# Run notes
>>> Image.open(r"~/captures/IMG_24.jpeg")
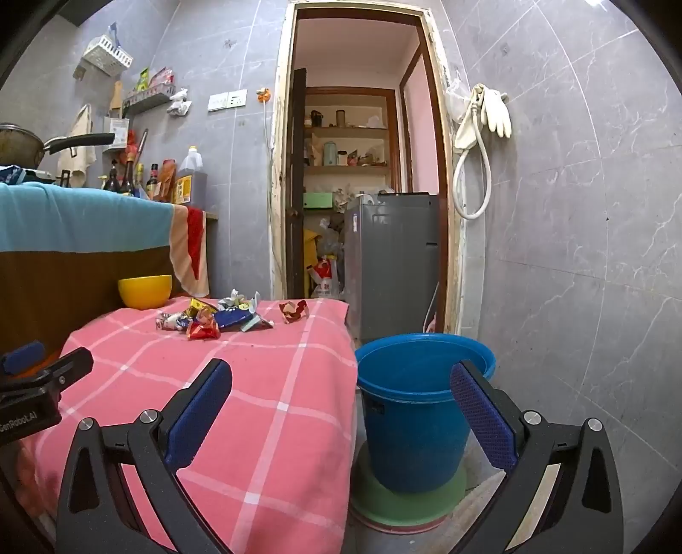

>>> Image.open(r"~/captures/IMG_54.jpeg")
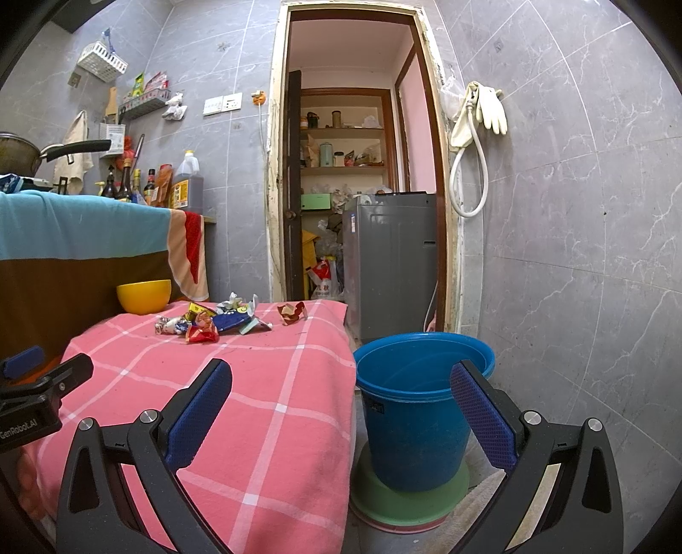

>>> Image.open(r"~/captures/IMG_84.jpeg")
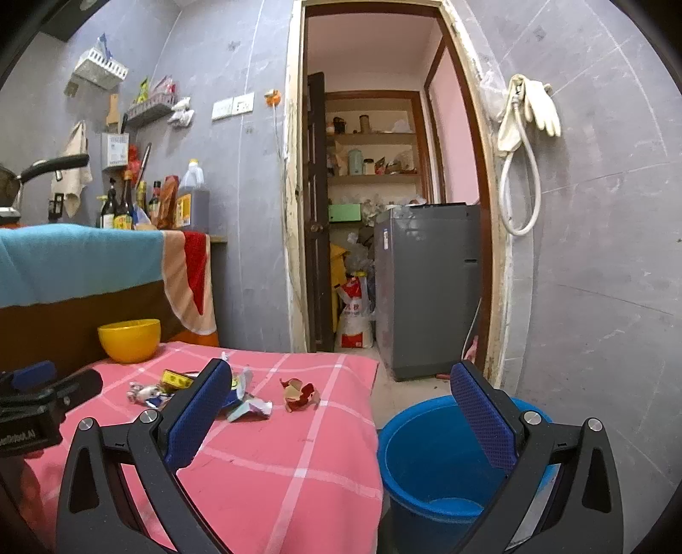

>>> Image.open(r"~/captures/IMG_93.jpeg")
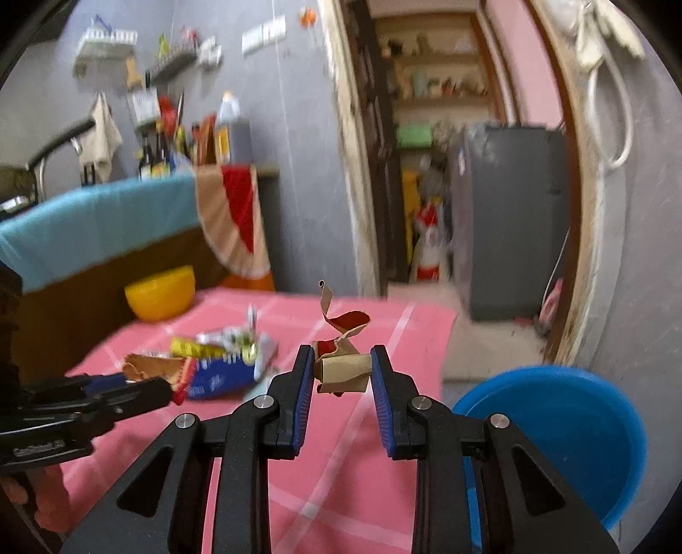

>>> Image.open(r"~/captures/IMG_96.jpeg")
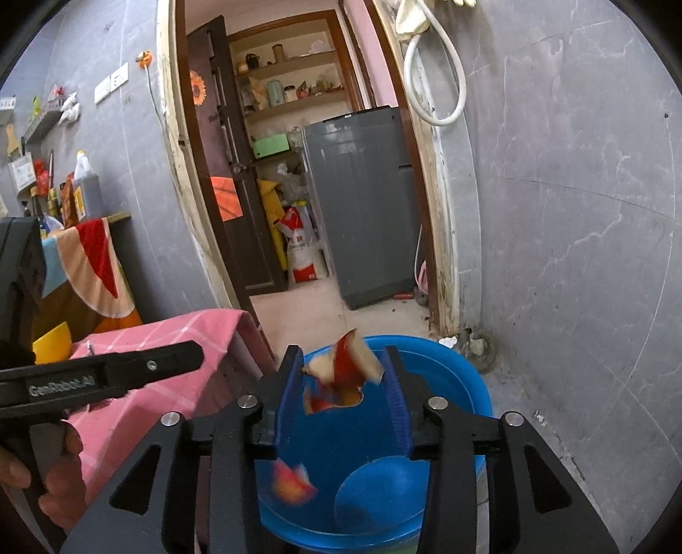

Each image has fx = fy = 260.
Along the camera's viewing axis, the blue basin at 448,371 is 26.1 centimeters out.
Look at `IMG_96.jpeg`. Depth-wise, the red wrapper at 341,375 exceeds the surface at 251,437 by 6.4 centimeters.
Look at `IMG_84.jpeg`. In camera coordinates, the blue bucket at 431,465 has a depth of 39.4 centimeters.
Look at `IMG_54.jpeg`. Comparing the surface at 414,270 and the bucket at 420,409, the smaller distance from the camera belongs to the bucket at 420,409.
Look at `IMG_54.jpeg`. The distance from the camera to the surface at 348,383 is 28.9 centimeters.
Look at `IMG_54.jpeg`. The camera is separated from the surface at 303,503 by 13.2 centimeters.
